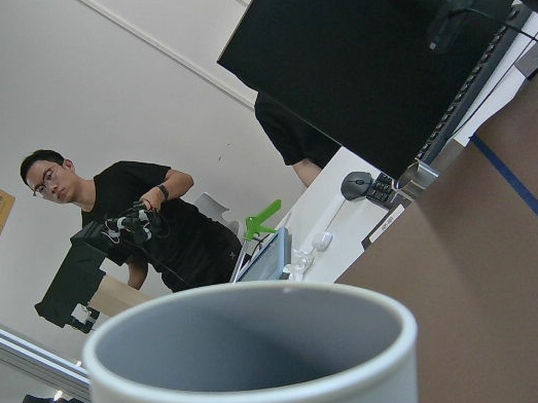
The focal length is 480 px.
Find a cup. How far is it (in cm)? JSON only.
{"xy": [250, 376], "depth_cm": 16.3}
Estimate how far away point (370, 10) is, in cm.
63.1
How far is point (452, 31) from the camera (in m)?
0.652
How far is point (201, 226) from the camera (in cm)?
204.4
